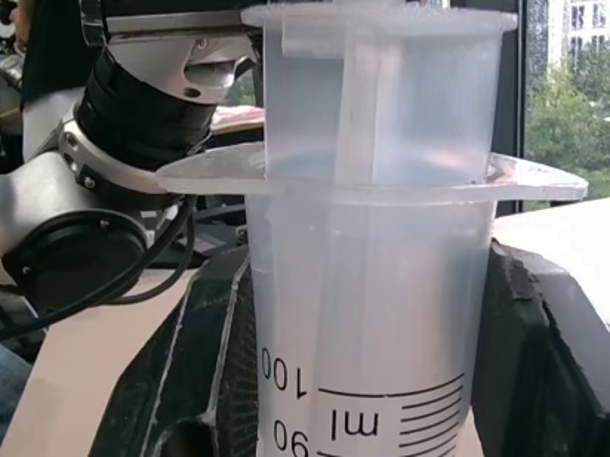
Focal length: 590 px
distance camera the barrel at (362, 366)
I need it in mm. About 76 mm
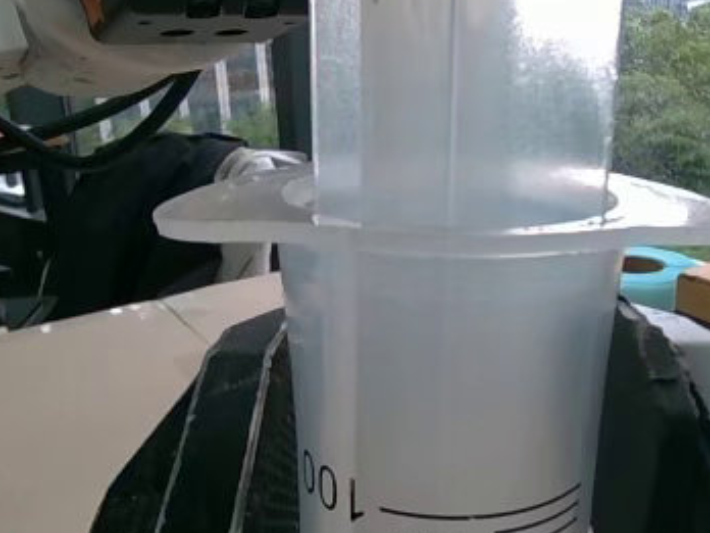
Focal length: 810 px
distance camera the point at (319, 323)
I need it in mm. About 80 mm
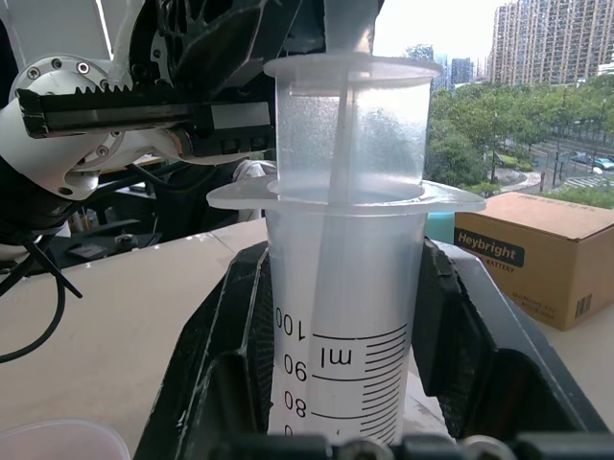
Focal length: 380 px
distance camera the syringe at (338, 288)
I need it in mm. About 75 mm
